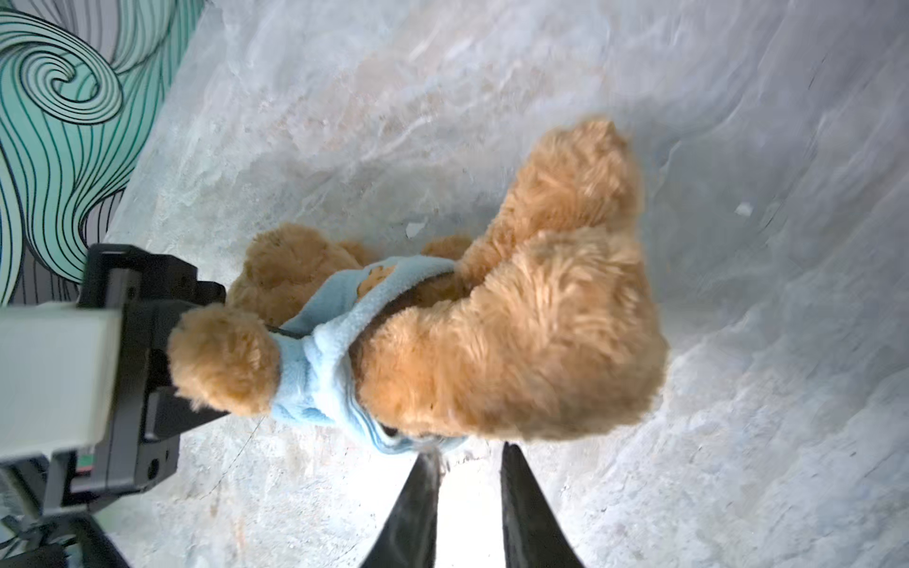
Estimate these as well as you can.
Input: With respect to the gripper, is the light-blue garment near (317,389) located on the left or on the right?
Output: left
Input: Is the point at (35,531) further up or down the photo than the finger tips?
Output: down
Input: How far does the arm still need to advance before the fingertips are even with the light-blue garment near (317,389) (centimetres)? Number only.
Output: 4.5
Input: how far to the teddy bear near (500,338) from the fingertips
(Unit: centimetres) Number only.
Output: 3.6
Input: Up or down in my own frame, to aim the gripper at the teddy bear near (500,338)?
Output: up
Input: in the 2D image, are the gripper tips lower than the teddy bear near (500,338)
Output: yes
